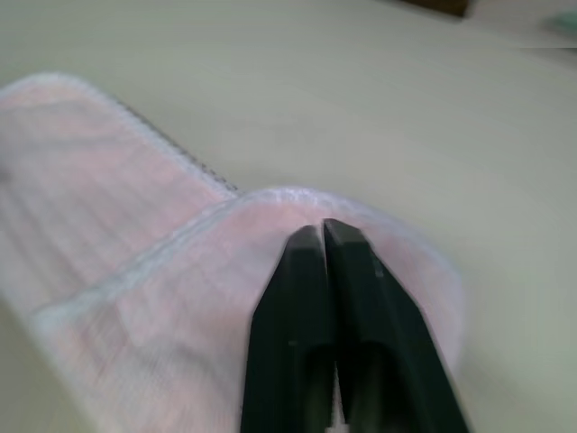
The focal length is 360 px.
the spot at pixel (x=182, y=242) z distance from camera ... 17.3 centimeters
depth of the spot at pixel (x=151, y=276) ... 15.8 centimeters
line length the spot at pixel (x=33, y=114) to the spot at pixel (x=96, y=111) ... 4.4 centimeters
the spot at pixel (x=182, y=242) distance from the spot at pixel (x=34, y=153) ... 12.9 centimeters
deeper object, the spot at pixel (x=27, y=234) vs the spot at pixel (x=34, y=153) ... the spot at pixel (x=34, y=153)
